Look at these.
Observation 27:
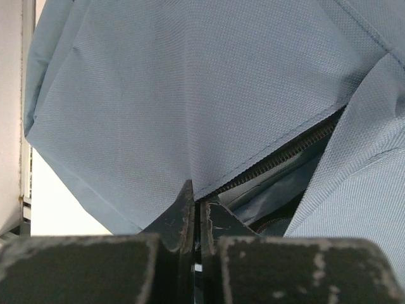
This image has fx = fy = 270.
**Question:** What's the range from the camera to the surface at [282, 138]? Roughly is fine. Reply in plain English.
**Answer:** The surface at [282, 138] sits 15 centimetres from the camera.

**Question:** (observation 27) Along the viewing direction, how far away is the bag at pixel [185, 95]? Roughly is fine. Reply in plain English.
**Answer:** The bag at pixel [185, 95] sits 18 centimetres from the camera.

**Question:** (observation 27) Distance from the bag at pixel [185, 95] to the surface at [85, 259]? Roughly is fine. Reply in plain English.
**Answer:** Going straight from the surface at [85, 259] to the bag at pixel [185, 95] covers 16 centimetres.

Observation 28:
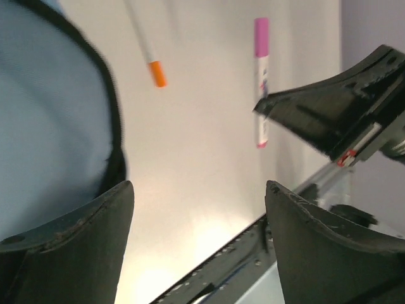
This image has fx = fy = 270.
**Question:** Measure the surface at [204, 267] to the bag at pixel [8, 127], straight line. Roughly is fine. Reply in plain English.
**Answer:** The 3D distance between the surface at [204, 267] and the bag at pixel [8, 127] comes to 35 centimetres.

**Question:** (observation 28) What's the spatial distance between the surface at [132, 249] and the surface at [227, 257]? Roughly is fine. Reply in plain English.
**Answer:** The estimated distance from the surface at [227, 257] to the surface at [132, 249] is 19 centimetres.

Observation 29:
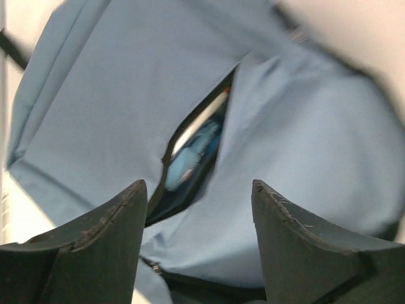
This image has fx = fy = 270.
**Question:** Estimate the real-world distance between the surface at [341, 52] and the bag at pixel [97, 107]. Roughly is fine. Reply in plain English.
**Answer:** Measured point to point, the surface at [341, 52] and the bag at pixel [97, 107] are 28 centimetres apart.

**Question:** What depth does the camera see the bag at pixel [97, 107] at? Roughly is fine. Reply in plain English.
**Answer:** In this image, the depth of the bag at pixel [97, 107] is roughly 27 centimetres.

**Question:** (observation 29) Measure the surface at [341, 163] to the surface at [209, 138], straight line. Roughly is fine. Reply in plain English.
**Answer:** The surface at [341, 163] and the surface at [209, 138] are 13 centimetres apart.

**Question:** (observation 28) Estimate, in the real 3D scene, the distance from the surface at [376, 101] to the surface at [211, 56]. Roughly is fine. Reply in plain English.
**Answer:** The distance from the surface at [376, 101] to the surface at [211, 56] is 22 centimetres.

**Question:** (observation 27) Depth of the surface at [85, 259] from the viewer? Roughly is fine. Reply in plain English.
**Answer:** The depth of the surface at [85, 259] is 3 centimetres.

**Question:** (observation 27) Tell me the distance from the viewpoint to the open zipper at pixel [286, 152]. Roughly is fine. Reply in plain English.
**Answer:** The depth at the open zipper at pixel [286, 152] is 14 centimetres.

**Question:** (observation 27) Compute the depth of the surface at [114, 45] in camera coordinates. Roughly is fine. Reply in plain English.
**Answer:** The image puts the surface at [114, 45] at a depth of 22 centimetres.

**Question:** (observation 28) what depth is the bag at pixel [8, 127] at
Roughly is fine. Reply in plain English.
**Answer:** Along the camera's viewing axis, the bag at pixel [8, 127] is 18 centimetres out.

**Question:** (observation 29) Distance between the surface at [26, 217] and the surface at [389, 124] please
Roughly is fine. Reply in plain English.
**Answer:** The distance from the surface at [26, 217] to the surface at [389, 124] is 48 centimetres.

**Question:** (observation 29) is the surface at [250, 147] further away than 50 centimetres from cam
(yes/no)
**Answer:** no

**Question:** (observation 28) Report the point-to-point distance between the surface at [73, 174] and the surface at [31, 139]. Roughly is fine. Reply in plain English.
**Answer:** Straight-line distance, the surface at [73, 174] to the surface at [31, 139]: 5 centimetres.

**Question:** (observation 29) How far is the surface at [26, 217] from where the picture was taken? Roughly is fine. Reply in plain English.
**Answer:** The image puts the surface at [26, 217] at a depth of 40 centimetres.

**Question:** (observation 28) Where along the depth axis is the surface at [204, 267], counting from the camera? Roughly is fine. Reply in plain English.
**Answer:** Along the camera's viewing axis, the surface at [204, 267] is 43 centimetres out.

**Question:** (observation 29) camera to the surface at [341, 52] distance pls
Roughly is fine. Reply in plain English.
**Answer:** The surface at [341, 52] lies at roughly 31 centimetres from the camera.

